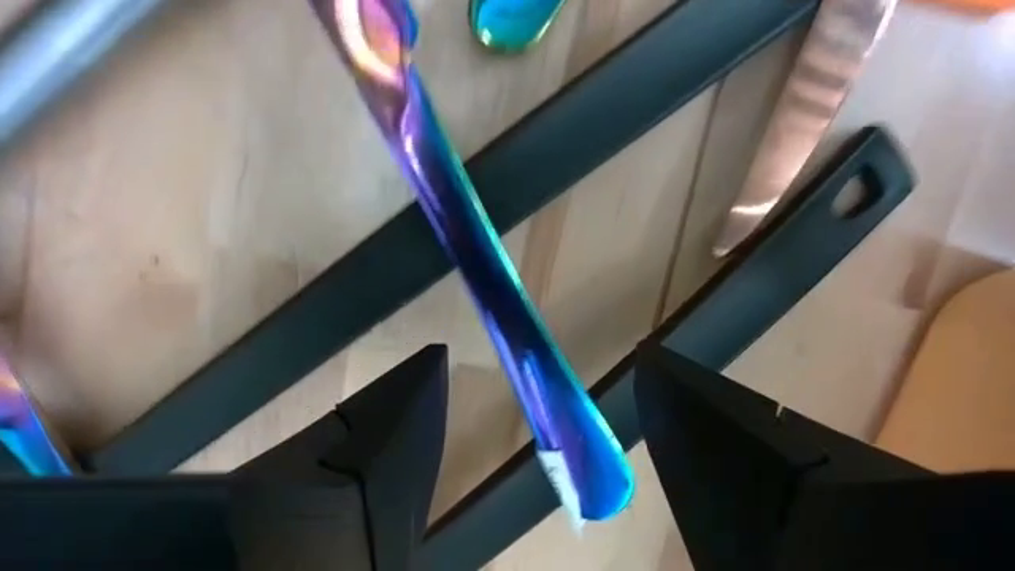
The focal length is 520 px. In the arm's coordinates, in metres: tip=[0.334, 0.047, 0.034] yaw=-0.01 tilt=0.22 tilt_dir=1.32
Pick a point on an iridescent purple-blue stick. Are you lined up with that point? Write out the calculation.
Iridescent purple-blue stick: at (474, 278)
Spot straight below the gripper: (538, 340)
Error right in the image ≈ -0.016 m
Error up in the image ≈ 0.017 m
Image right, in the arm's axes = (cos(yaw), sin(yaw)) = (cos(-0.01), sin(-0.01)) = (1.000, -0.010)
Image up, in the arm's axes = (-sin(yaw), cos(yaw)) = (0.010, 1.000)
Move = error right × image right + error up × image up = -0.016 × (1.000, -0.010) + 0.017 × (0.010, 1.000) = (-0.016, 0.017) m
Goal = tip + move = (0.334, 0.047) + (-0.016, 0.017) = (0.318, 0.064) m
Distance to move = √((-0.016)² + 0.017²) = 0.023 m
Lined up (within 0.02 m)? 0.023 ≥ 0.02, so no
